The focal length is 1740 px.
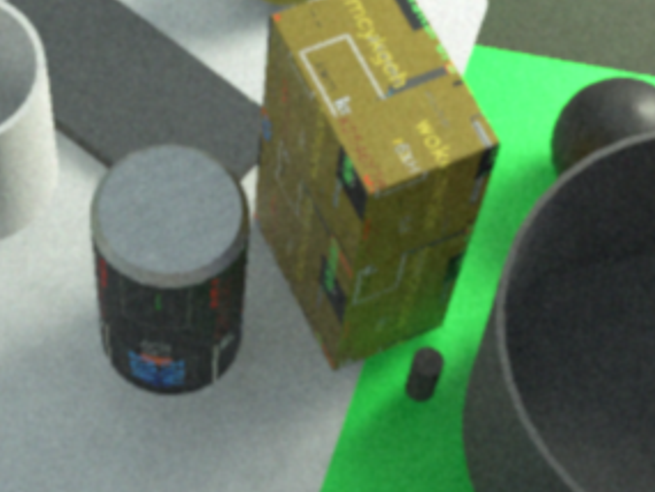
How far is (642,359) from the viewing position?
2.705ft

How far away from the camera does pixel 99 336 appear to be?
2.666 ft

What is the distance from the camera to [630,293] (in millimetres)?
841

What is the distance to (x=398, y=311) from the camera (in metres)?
0.784

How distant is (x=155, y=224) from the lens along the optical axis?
70.5 centimetres

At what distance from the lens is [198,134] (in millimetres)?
858

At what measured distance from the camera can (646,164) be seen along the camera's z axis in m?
0.771

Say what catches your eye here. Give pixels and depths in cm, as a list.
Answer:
- can (171, 267): 69.6 cm
- phone (129, 77): 87.0 cm

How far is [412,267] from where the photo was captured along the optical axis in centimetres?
74.7
